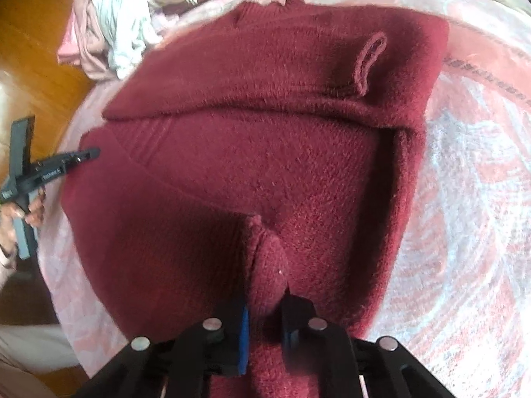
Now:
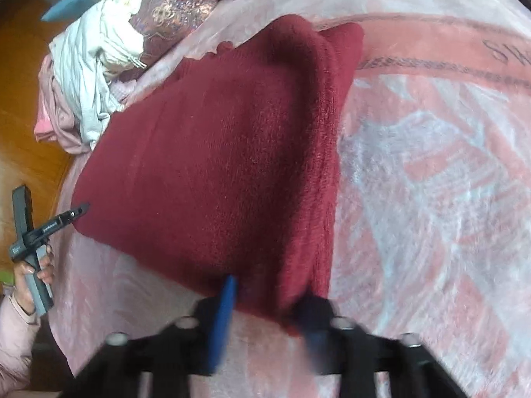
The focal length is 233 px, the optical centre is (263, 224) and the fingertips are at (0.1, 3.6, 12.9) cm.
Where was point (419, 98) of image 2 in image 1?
[492, 110]
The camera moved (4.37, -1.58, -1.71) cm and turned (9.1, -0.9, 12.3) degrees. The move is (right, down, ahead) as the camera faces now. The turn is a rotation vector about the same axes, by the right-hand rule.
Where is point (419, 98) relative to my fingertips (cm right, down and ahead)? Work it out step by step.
In image 1: (492, 110)
Lens distortion: too large to triangulate
Depth ≈ 12.6 cm
Right of the camera ≈ 11.6 cm
Down from the camera ≈ -9.4 cm
From the fingertips = (right, down, depth) − fingertips = (11.6, -9.4, 12.6) − (0.1, 3.6, 12.9) = (11.5, -13.0, -0.3) cm
Is that point where the fingertips would close? no
